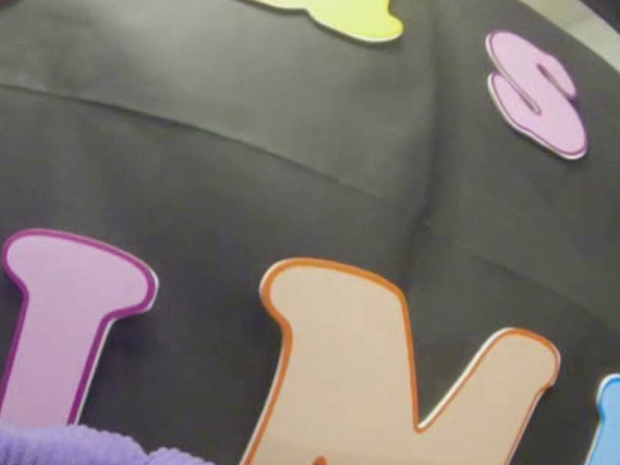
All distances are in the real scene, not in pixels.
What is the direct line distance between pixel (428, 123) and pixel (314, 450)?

38.1 cm.

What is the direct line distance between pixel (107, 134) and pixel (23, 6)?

22.2 cm.

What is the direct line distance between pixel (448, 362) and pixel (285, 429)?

16.8 cm.

